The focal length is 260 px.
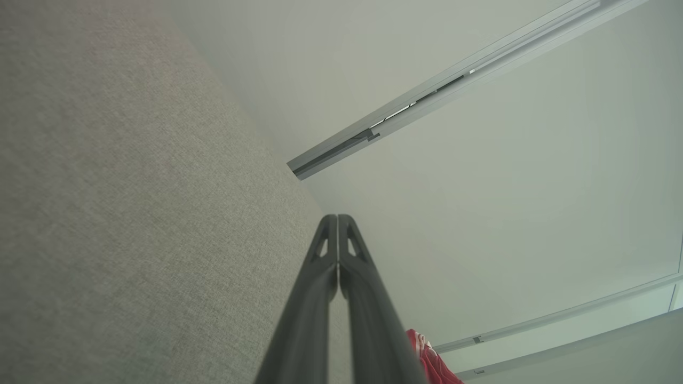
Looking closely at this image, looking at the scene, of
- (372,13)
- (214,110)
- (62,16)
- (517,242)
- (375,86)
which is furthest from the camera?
(517,242)

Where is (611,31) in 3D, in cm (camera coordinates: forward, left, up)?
(54.3, -59.8, 38.6)

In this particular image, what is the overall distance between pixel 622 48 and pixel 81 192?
956 millimetres

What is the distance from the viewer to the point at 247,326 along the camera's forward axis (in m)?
0.198

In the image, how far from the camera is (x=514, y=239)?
85.2 centimetres

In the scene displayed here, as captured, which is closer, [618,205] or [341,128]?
[341,128]

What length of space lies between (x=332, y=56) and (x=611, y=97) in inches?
27.13

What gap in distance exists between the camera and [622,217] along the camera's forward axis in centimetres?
79.1

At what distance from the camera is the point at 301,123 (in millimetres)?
663

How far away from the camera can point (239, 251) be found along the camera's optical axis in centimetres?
22.4

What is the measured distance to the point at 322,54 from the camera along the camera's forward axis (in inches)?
22.83

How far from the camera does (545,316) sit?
105.1 centimetres

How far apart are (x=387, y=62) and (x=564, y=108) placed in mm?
462

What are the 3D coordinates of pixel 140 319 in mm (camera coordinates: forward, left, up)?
(139, 110, -63)

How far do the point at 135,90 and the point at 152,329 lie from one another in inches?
7.09

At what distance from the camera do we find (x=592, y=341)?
3.174 ft

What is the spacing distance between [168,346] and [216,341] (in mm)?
32

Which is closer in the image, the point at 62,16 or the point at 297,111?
the point at 62,16

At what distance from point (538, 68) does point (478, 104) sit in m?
0.148

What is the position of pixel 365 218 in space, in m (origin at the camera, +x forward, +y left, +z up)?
(0.825, -0.072, -0.045)

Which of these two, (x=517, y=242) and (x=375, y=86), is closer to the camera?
(x=375, y=86)

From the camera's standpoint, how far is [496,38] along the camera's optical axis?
1.856ft

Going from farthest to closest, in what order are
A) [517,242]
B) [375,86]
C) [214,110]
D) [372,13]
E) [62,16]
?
[517,242], [375,86], [372,13], [214,110], [62,16]
